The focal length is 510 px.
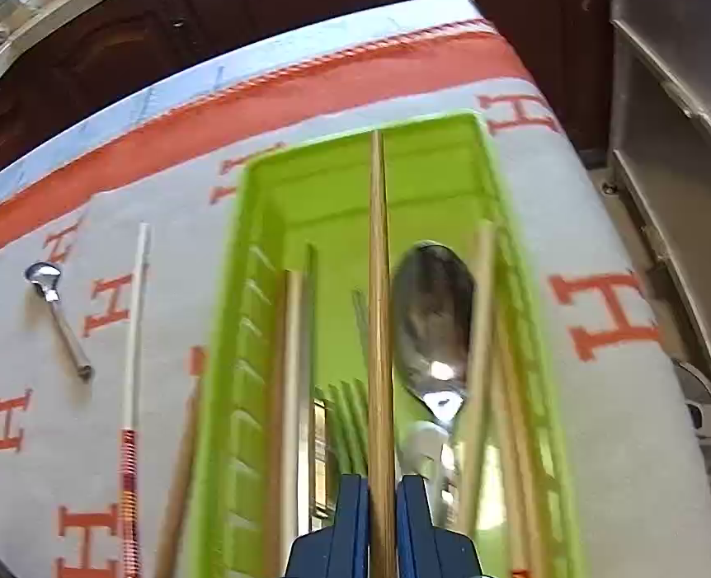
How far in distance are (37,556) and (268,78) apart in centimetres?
39.0

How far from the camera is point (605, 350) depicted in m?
0.185

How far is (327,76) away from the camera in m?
0.380

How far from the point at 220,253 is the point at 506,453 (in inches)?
7.56

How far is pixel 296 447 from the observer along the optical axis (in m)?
0.192

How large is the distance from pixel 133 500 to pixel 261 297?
0.373 feet

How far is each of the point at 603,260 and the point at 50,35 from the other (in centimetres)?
102.1

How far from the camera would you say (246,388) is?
0.628 ft

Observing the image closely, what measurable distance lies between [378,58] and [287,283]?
0.233 metres

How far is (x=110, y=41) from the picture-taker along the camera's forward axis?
79.9cm

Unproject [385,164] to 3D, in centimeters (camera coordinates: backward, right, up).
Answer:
(-24.8, 1.4, 6.2)

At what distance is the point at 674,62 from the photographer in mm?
596

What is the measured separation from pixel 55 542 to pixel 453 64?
15.53 inches

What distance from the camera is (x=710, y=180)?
604 millimetres

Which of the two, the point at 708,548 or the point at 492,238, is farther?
the point at 492,238

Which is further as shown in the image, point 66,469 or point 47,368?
point 47,368

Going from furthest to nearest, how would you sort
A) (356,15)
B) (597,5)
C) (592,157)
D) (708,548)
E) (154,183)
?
(592,157) → (597,5) → (356,15) → (154,183) → (708,548)

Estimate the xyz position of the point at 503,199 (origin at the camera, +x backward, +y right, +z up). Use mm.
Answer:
(-186, 56, 35)

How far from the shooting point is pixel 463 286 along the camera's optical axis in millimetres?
193

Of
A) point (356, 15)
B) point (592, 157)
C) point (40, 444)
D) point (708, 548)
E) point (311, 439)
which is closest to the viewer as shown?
point (708, 548)

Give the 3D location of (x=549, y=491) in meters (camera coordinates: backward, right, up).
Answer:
(-0.135, 0.058, -0.059)

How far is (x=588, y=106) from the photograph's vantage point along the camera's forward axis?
962 mm

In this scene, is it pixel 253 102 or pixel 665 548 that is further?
pixel 253 102
